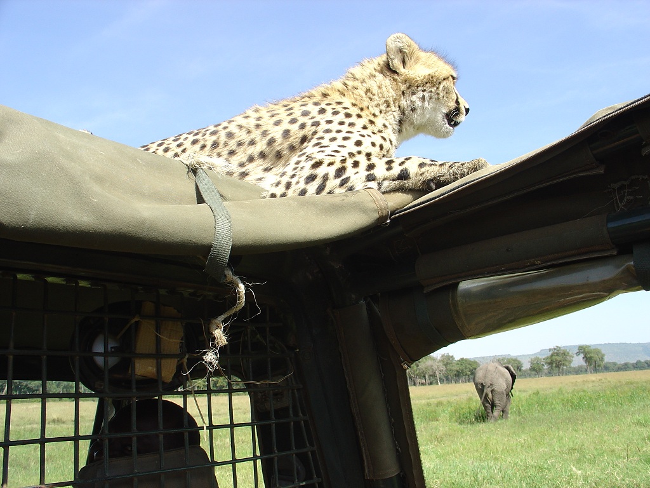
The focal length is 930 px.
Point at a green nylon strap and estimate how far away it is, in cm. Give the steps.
Position in the image: (219, 226)
Endpoints: (201, 168), (223, 278)
Apparent size = sqrt((223 - 201)**2 + (278 - 168)**2) = 112 px
True size ~ 16.7 cm
Distance from the camera = focal length * true size / apparent size = 930 * 16.7 / 112 = 138.7 cm
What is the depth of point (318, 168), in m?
1.92
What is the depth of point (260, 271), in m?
1.60
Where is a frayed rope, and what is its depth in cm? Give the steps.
Position in the image: (219, 323)
Endpoints: (208, 369), (238, 277)
Apparent size = sqrt((238 - 208)**2 + (369 - 277)**2) = 97 px
True size ~ 14.7 cm
Distance from the camera = focal length * true size / apparent size = 930 * 14.7 / 97 = 140.9 cm
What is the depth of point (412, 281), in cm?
158.6
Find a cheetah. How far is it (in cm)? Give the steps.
Position in the image: (341, 130)
Endpoints: (143, 148), (468, 107)
Apparent size = sqrt((468 - 143)**2 + (148 - 107)**2) = 328 px
True size ~ 77.6 cm
Distance from the camera = focal length * true size / apparent size = 930 * 77.6 / 328 = 220.0 cm
